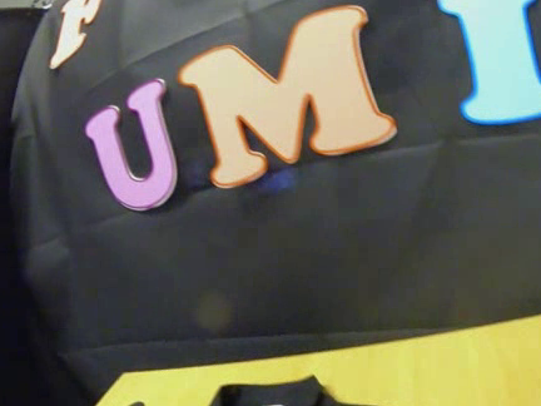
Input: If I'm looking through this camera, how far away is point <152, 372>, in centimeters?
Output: 83.5
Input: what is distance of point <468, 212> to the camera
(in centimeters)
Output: 63.5
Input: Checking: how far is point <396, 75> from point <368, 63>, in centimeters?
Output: 5.5
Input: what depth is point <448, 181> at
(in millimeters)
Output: 644
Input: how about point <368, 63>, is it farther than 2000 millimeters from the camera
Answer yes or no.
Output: No.
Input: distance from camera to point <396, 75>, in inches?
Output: 25.7
